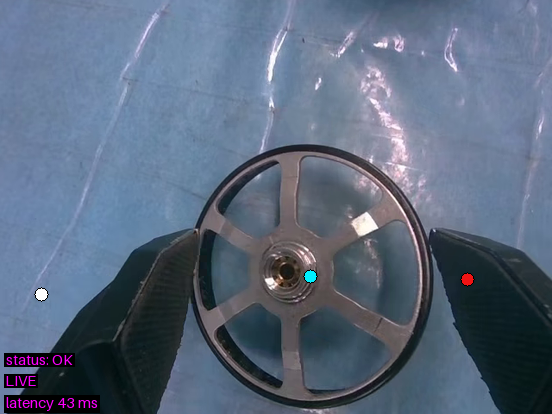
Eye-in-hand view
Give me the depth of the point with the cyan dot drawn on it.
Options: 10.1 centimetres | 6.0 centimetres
10.1 centimetres
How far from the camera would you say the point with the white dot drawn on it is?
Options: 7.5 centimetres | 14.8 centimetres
14.8 centimetres
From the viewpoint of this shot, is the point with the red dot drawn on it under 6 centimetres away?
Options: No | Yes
No
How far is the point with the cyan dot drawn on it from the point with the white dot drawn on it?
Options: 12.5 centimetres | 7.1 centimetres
12.5 centimetres
